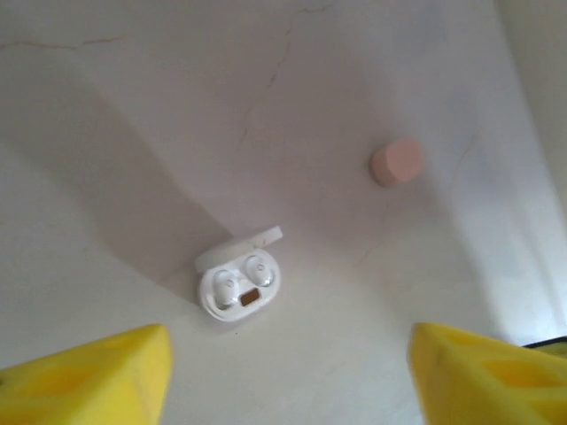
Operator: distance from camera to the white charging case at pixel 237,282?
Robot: It's 230 millimetres away.
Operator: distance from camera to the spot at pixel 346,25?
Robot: It's 375 millimetres away.
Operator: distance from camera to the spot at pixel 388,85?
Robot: It's 393 millimetres away.
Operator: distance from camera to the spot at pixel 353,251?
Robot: It's 315 millimetres away.
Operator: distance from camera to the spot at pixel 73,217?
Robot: It's 204 millimetres away.
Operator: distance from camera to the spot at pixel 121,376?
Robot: It's 69 millimetres away.
